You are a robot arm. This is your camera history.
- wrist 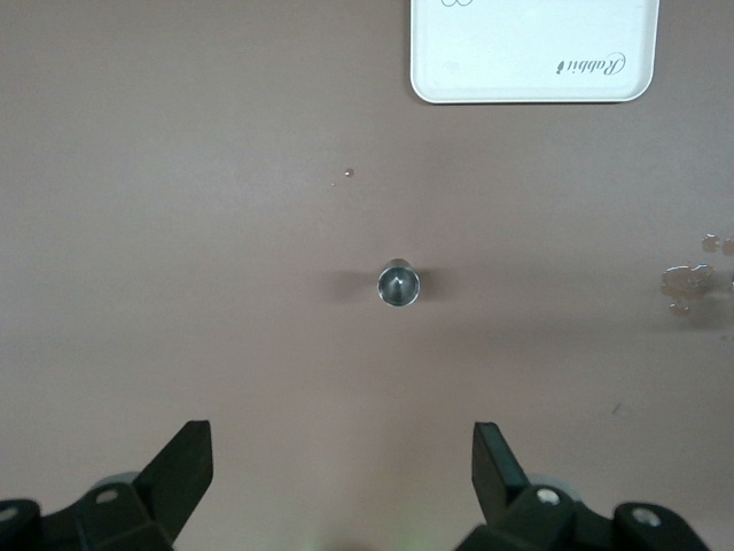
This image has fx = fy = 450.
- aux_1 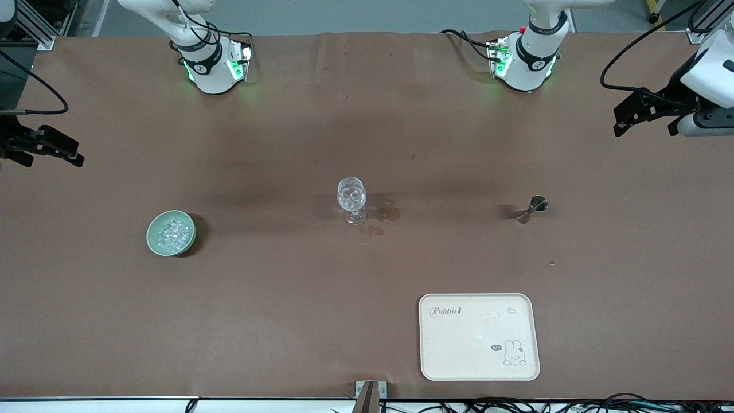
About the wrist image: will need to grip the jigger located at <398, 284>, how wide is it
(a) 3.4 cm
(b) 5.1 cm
b
